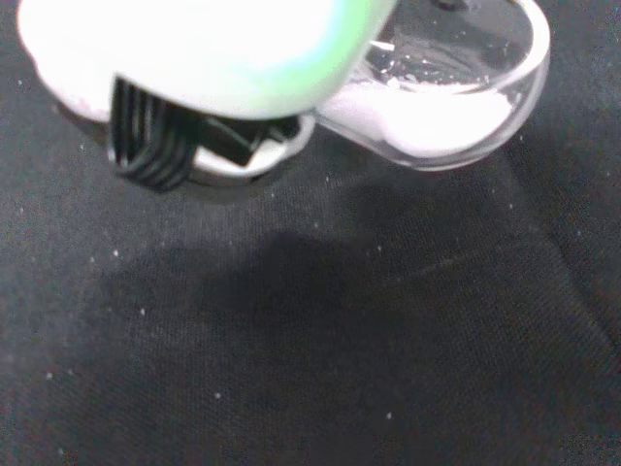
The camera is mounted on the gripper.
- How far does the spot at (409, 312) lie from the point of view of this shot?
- Estimated at 11.1 centimeters.
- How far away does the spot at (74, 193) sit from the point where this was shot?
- Looks like 14.2 centimeters.
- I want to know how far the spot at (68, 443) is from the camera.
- I'd estimate 9.9 centimeters.
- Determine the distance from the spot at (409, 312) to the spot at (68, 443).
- Looks like 6.3 centimeters.
